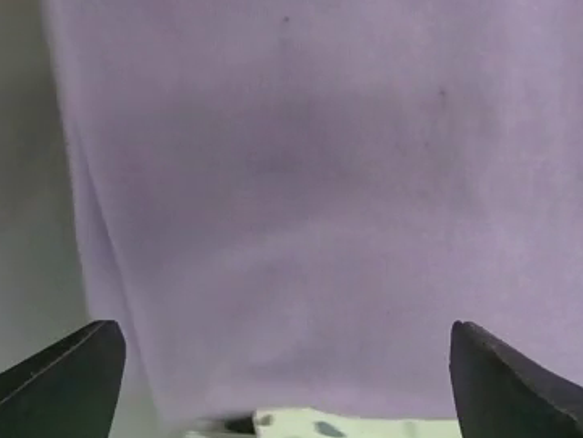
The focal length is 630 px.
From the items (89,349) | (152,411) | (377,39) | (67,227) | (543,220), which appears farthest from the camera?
(152,411)

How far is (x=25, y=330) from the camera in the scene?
219 mm

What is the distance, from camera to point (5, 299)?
21.1cm

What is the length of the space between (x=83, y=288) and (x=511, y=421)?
0.623ft

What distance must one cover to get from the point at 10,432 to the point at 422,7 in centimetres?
14.9

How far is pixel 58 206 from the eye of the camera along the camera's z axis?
0.237 metres

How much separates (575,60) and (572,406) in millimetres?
125

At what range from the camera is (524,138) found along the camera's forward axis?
0.638 feet

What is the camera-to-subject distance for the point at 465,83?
188 millimetres

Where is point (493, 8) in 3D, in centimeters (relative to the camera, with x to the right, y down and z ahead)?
(5.7, -5.9, 17.6)

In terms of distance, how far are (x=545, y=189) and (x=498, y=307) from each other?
1.91 inches

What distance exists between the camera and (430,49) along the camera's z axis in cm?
18.5

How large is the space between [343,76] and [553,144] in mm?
69

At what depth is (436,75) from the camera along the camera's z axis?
0.189 metres

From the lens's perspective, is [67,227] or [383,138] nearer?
[383,138]

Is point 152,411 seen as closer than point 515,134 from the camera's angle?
No

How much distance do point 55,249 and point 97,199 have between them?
0.97 inches

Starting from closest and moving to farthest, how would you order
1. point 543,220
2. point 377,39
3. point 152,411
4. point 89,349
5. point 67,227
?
point 89,349 → point 377,39 → point 543,220 → point 67,227 → point 152,411

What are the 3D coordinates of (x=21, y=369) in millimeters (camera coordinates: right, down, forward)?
(-46, 26, 109)

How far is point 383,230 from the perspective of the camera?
22.3 cm

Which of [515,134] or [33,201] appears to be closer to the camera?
[515,134]

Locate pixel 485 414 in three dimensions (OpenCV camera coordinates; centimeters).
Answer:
(3.6, 3.7, 11.6)

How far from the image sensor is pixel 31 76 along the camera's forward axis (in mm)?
220
